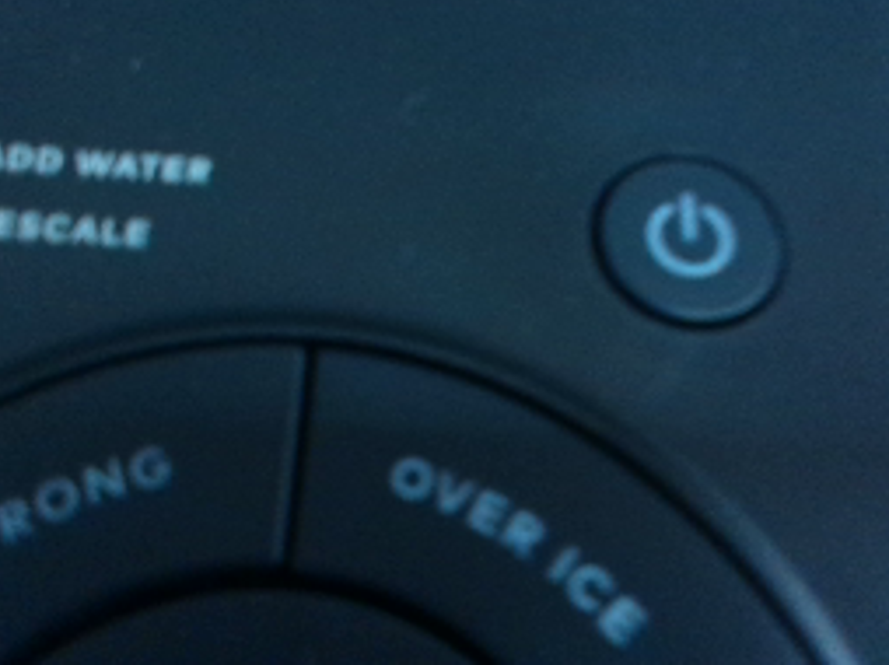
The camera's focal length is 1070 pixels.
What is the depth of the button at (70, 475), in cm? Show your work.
Actual span ≈ 1.2 cm
Endpoints: (41, 394), (114, 595)
Span in pixels = √((114 - 41)² + (595 - 394)²) = 214 px
Distance from the camera = focal length · actual span / span in pixels = 1070 · 1.2 / 214 = 6.0 cm
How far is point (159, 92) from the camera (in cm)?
7.2
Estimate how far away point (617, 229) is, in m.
0.069
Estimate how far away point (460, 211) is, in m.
0.069
